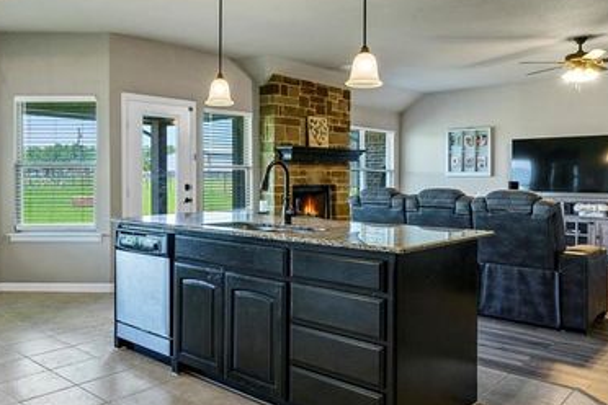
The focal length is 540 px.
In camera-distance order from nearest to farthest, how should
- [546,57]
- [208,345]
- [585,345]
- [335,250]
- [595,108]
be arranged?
[335,250] → [208,345] → [585,345] → [546,57] → [595,108]

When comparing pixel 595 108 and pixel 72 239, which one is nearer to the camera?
pixel 72 239

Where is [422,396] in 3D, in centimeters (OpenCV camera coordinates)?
(52, 88, 265)

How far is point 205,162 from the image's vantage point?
20.5 ft

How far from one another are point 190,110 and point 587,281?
4049 millimetres

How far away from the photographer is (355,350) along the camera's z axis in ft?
8.37

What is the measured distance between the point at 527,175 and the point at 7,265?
7.43 meters

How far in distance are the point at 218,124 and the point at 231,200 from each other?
95cm

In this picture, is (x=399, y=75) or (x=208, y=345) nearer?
(x=208, y=345)

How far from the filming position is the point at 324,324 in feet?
8.67

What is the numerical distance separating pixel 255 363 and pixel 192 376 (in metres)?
0.61

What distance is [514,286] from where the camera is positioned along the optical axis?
476cm

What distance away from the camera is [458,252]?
291cm

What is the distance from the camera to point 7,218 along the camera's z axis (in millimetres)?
5116

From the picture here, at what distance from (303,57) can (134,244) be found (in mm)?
3997

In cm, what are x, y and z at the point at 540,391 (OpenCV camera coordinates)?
(131, 106, 338)

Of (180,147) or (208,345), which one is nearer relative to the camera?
(208,345)

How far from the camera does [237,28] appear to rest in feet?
17.4

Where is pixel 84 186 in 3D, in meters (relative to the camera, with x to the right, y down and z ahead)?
(-2.25, -0.16, 5.26)

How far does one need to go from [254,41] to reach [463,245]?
3761 millimetres

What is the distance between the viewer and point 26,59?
504 centimetres

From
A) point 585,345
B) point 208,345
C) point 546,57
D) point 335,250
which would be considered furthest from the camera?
point 546,57

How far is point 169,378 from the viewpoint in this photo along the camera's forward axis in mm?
3254
